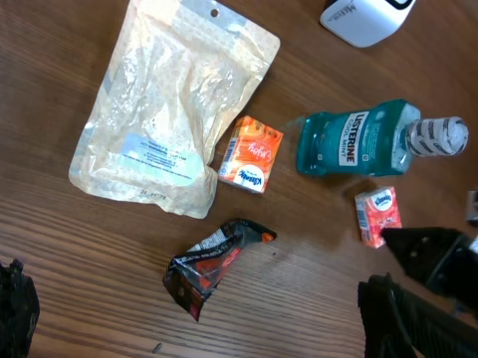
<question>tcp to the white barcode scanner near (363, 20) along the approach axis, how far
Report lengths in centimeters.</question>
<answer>It's 36.2 centimeters.</answer>
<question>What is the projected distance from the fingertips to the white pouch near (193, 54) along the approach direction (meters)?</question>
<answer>The white pouch near (193, 54) is 0.270 meters ahead.</answer>
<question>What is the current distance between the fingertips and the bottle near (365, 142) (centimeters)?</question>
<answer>Looks like 27.8 centimeters.</answer>
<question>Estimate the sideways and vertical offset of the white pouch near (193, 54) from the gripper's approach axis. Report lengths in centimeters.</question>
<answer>It's 0.8 centimeters to the left and 4.3 centimeters up in the gripper's frame.</answer>
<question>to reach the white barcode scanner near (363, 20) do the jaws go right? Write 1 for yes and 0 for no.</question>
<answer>1</answer>
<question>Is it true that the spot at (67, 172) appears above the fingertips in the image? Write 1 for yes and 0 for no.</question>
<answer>1.</answer>
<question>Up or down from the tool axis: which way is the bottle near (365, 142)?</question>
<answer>In the end effector's frame, the vertical direction toward the bottle near (365, 142) is down.</answer>
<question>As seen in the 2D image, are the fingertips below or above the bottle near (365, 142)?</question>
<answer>In the 2D image, the fingertips are below the bottle near (365, 142).</answer>
